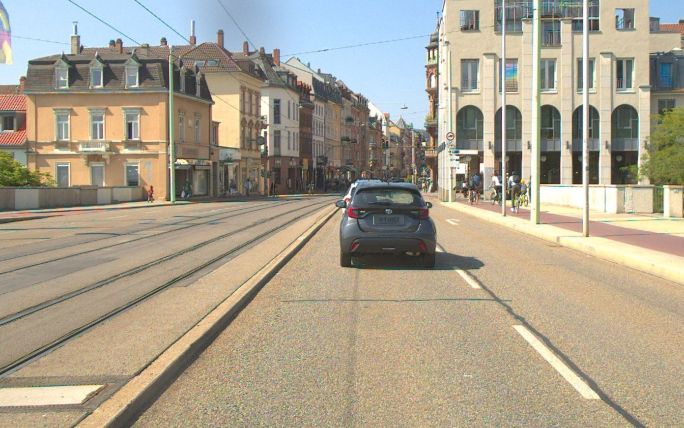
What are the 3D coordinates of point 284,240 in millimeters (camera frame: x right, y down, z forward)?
(-1418, 615, 19896)

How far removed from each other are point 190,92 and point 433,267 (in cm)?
5583

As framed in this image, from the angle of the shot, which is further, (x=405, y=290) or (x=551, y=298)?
(x=405, y=290)

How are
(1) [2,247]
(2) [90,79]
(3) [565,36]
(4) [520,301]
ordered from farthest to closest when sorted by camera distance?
(2) [90,79] → (3) [565,36] → (1) [2,247] → (4) [520,301]

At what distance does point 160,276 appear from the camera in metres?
12.6

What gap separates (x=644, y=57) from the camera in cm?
5703

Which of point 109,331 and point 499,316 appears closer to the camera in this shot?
point 109,331

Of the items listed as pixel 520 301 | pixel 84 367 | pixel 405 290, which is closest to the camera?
pixel 84 367

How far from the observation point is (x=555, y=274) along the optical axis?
529 inches

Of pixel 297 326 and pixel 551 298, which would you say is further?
pixel 551 298

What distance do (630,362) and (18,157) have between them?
63.4 m

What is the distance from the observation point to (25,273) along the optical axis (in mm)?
13138

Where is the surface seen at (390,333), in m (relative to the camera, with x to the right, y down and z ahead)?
(0.49, 1.16, 8.12)

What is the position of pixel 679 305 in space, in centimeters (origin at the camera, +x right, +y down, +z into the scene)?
(432, 112, 1000)

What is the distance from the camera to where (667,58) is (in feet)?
190

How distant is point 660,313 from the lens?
31.0 feet

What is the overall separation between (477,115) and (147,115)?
1000 inches

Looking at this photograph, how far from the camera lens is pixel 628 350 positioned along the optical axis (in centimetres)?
739

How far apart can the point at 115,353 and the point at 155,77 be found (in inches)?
2264

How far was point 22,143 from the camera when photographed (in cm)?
6321

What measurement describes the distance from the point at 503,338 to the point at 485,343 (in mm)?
377

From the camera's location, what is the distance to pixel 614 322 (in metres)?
8.73

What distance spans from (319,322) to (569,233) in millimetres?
13936
